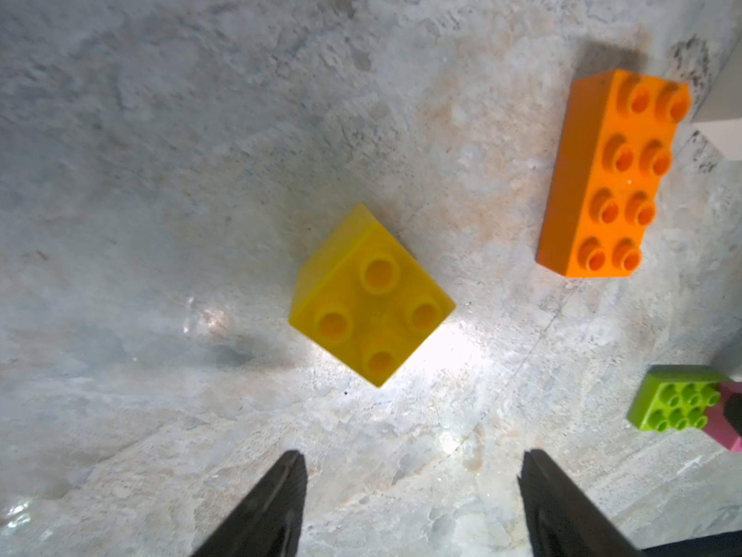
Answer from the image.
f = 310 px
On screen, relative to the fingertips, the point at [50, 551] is lower.
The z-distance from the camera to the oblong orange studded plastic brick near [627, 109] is 9.7cm.
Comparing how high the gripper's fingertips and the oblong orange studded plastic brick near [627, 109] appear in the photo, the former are lower.
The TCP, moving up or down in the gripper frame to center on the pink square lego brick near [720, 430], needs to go 6.9cm down.
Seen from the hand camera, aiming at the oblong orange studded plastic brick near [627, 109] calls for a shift up.
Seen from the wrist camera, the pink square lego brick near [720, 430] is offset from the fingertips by 18.4cm to the right.
